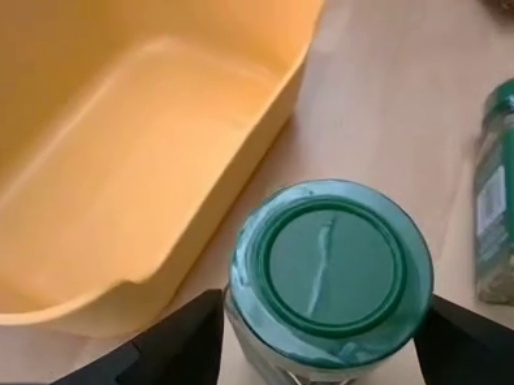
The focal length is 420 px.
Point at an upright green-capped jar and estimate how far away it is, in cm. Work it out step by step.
Location: (329, 293)
Edges: (263, 204), (384, 360)
Apparent span = sqrt((384 - 263)^2 + (360 - 204)^2) = 197 px
Physical span: about 4.1 cm
Distance = focal length * physical span / apparent span = 420 * 4.1 / 197 = 8.7 cm
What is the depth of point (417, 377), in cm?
19.1
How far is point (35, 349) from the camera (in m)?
0.20
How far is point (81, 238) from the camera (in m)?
0.22
